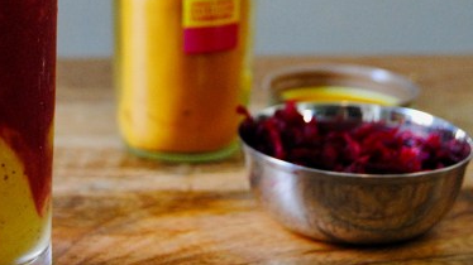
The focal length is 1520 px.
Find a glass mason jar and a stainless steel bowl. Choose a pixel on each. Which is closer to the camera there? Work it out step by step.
Glass mason jar: at (184, 34), depth ≈ 64.1 cm
Stainless steel bowl: at (357, 192), depth ≈ 54.7 cm
Comparison: 54.7 < 64.1
Answer: stainless steel bowl
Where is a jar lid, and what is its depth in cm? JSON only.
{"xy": [340, 85], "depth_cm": 72.3}
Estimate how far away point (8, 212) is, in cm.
50.0
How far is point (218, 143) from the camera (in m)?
0.654
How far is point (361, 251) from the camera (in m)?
0.555
